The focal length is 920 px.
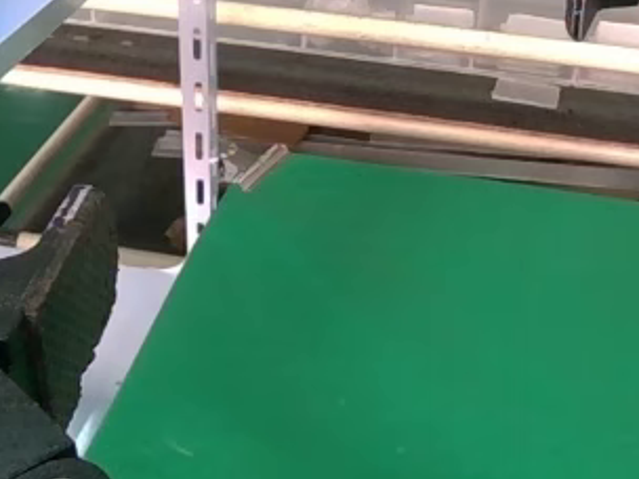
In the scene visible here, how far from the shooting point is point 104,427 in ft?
1.941

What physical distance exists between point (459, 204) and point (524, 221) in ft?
0.191

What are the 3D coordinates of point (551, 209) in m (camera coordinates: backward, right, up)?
(-0.794, 0.204, 0.027)

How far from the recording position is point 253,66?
106.6 centimetres

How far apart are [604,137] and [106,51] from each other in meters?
0.581

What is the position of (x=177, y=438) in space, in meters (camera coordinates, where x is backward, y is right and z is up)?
(-0.586, -0.088, -0.123)

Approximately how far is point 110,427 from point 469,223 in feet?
1.122

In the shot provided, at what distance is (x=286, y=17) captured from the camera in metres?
0.996

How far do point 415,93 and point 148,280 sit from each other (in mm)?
380

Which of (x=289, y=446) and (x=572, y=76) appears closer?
(x=289, y=446)

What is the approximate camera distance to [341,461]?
574mm

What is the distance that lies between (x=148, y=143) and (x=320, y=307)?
1008mm

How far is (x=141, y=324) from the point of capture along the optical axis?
813 millimetres

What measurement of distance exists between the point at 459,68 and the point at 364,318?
483 millimetres

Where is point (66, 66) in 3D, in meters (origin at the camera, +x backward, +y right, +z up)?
(-1.066, -0.293, 0.203)

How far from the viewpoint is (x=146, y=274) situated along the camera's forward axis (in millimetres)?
869

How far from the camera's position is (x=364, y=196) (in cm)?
80.4

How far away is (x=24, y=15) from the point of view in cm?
42.2

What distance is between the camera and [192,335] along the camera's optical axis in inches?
25.91
